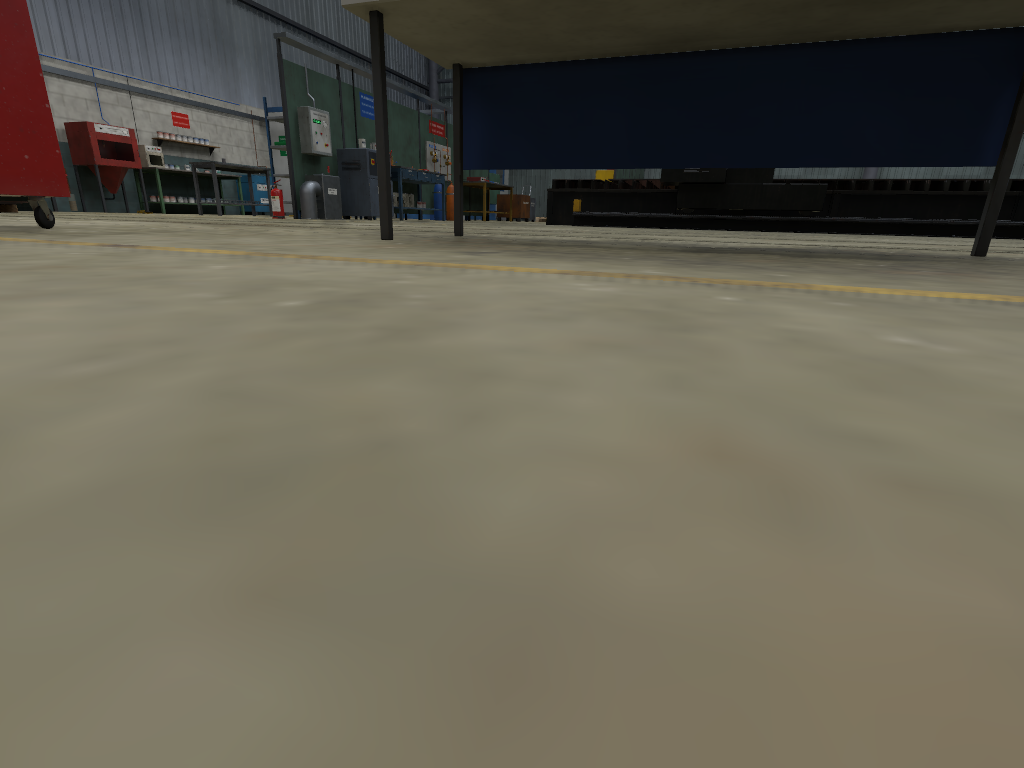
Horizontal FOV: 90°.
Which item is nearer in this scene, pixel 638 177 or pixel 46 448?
pixel 46 448

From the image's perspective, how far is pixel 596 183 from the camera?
8131 mm

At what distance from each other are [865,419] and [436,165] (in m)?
11.813

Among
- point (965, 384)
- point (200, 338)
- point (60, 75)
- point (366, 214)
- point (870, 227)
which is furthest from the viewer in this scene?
point (60, 75)

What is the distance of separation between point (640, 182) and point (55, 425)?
349.41 inches

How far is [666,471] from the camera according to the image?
0.191m

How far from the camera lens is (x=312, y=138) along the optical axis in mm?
7262

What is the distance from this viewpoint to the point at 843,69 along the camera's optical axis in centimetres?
184.6

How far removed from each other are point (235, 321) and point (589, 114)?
2127mm

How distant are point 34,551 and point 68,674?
5.5 cm

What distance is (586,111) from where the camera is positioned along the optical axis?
2.171m

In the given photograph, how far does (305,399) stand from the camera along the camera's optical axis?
0.255 meters

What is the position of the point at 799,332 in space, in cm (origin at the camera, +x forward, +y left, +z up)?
(44.5, -25.0, 4.5)

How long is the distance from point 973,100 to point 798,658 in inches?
96.87

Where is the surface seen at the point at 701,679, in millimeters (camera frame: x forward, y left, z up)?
(104, -39, -60)

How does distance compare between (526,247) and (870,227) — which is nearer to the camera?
(526,247)

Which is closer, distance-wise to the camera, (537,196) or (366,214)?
(366,214)

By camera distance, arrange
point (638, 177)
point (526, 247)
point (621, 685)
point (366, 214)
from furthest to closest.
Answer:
point (638, 177) > point (366, 214) > point (526, 247) > point (621, 685)

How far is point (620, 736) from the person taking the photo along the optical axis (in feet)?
0.303

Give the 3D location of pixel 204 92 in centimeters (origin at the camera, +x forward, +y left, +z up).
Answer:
(1196.7, 718.1, 680.7)

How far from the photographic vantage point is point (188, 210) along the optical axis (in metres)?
11.648

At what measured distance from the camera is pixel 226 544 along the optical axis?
143 mm

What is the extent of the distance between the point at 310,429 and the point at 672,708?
0.174 meters
